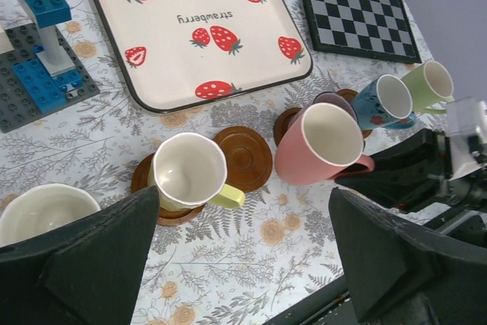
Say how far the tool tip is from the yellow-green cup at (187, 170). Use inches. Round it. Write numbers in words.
Twelve inches
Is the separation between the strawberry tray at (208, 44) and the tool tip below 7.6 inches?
Nope
